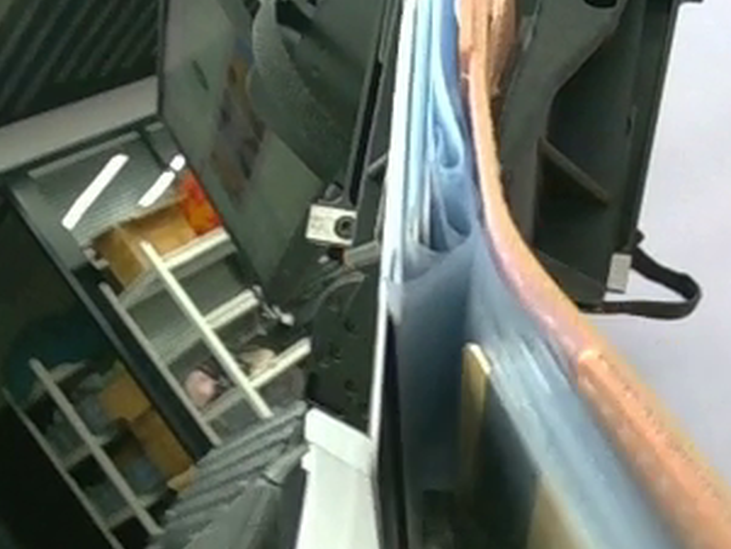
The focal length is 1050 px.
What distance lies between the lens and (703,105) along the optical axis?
0.626 meters

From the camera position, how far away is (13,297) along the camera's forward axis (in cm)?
454.3

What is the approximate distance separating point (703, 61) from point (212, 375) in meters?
3.948

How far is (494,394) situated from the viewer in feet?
0.376

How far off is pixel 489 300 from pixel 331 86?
0.753 ft

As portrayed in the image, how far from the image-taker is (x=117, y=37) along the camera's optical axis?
15.452ft

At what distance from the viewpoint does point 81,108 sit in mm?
4749

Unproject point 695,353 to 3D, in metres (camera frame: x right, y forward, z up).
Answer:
(0.220, 0.686, -0.053)

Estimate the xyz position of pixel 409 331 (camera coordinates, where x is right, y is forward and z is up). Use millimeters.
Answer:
(5, 125, -7)

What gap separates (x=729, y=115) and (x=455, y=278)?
1.781 ft

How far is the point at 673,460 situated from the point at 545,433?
1.4 centimetres

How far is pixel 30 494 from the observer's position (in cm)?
430.3

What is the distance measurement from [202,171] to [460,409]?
29.86 inches

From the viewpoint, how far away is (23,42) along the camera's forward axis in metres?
4.248

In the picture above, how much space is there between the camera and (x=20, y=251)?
4.534m

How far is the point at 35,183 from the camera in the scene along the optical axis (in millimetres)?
4485

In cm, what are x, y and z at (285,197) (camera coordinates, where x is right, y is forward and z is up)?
(-5.2, 70.2, 4.9)
